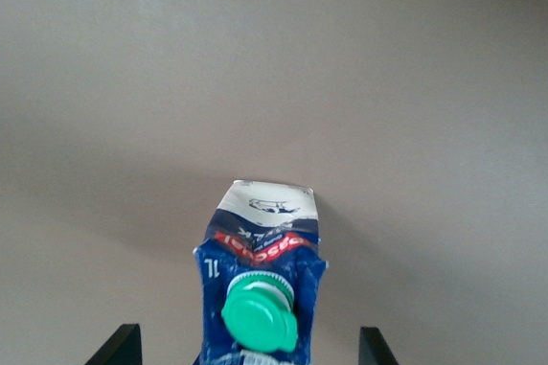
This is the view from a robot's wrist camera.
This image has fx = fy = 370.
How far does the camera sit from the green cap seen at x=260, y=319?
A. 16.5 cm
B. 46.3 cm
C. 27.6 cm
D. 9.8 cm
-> A
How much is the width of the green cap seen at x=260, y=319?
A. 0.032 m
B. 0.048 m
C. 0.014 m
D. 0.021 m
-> A
